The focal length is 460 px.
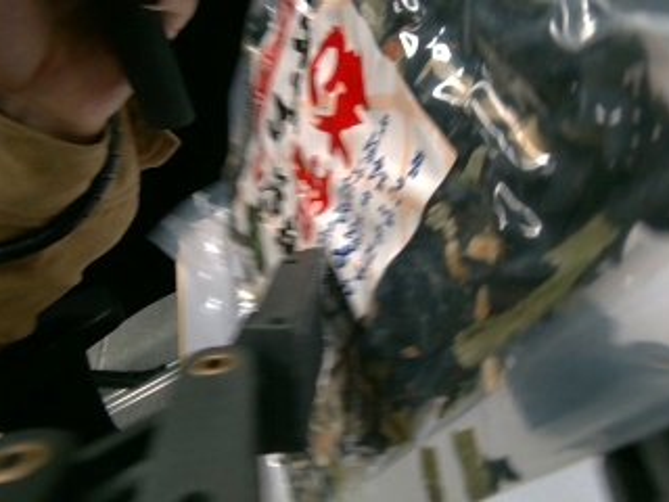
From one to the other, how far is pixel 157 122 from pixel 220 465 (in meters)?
0.204

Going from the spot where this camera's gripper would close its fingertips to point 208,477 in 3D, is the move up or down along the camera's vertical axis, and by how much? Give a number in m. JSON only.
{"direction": "down", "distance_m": 0.018}

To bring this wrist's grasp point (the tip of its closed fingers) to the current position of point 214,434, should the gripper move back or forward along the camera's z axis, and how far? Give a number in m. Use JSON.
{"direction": "back", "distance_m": 0.056}

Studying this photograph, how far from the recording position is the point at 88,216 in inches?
11.72

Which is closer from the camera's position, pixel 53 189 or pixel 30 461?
pixel 30 461

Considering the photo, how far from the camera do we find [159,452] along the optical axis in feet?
0.175

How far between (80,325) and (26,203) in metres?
0.194

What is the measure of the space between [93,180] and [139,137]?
5.4 cm

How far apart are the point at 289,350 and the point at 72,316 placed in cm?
42.5

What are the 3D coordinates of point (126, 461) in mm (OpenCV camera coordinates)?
(-27, 28, 62)

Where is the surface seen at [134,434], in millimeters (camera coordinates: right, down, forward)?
(-27, 24, 63)

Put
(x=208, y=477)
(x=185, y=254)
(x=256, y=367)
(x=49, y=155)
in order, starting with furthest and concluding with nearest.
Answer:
1. (x=185, y=254)
2. (x=49, y=155)
3. (x=256, y=367)
4. (x=208, y=477)

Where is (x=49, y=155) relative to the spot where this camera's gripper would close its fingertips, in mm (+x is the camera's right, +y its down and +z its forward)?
(-161, -55, 129)

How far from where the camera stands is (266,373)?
74 millimetres

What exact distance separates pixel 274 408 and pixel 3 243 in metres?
0.289

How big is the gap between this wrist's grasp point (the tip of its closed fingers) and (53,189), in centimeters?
22.5

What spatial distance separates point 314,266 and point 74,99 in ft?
0.617

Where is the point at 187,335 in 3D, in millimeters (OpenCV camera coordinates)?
(-121, 70, 386)

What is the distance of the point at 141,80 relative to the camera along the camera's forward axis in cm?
21.0

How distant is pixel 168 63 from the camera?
0.692 feet

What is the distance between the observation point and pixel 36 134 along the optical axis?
231 mm

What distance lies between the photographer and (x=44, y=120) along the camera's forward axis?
230mm

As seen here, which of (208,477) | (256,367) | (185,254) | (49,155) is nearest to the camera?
(208,477)

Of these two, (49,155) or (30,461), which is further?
(49,155)

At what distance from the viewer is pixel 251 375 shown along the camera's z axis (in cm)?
6.6

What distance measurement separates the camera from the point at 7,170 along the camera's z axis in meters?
0.243
